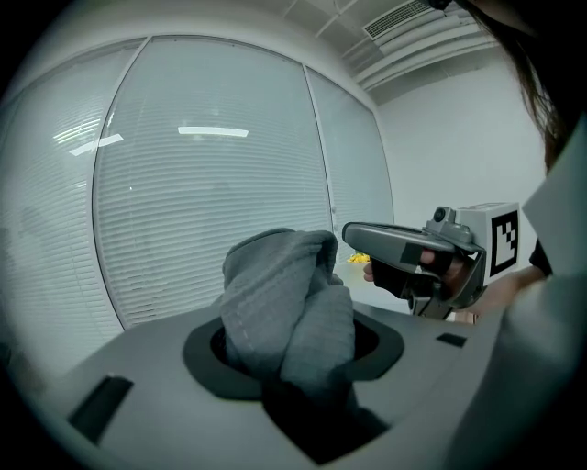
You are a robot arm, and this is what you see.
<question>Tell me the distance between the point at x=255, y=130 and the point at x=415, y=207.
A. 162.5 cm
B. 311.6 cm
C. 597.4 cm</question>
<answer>A.</answer>
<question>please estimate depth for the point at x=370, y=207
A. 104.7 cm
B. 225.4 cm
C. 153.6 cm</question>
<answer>A.</answer>
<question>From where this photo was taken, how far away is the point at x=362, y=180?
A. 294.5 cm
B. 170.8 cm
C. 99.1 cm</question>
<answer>C.</answer>
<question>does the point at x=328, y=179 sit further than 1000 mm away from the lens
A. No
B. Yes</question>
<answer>A.</answer>
